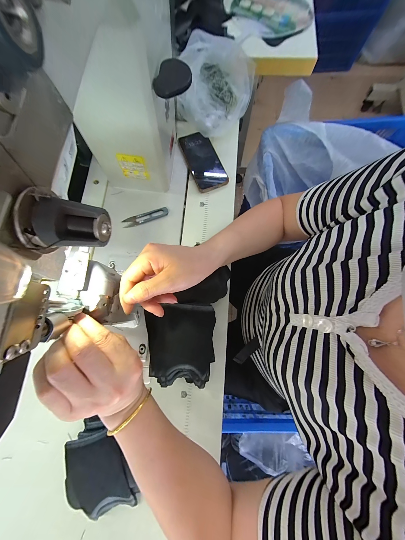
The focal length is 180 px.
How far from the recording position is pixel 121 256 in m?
0.386

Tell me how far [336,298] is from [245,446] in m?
0.617

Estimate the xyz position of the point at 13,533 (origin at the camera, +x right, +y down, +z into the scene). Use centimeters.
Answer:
(-31.8, 44.4, 30.7)

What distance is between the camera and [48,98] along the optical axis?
0.083 metres

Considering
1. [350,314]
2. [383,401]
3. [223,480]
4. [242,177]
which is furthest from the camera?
[242,177]

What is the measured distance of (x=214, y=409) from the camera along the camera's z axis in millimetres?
335

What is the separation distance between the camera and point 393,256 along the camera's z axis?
0.543ft

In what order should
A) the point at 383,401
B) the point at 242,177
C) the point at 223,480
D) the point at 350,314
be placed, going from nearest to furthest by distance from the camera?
1. the point at 383,401
2. the point at 350,314
3. the point at 223,480
4. the point at 242,177

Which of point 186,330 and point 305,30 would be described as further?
point 305,30

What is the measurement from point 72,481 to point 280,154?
3.391 ft

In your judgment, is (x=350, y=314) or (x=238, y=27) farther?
(x=238, y=27)

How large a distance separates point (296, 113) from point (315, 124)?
85 millimetres

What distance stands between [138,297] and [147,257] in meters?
0.046

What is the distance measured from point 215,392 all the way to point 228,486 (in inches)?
4.69

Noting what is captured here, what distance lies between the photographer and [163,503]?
0.194 metres

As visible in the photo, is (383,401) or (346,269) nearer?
(383,401)

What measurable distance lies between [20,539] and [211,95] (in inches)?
37.07

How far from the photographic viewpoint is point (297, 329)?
22.8 centimetres

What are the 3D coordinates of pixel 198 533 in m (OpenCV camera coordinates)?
(-0.004, 0.271, 0.187)

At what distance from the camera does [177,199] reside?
427 mm

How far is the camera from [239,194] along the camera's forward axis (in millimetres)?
1283

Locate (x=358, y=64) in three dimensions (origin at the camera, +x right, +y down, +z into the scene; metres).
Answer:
(1.464, -1.937, 1.712)

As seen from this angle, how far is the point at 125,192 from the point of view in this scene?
415mm
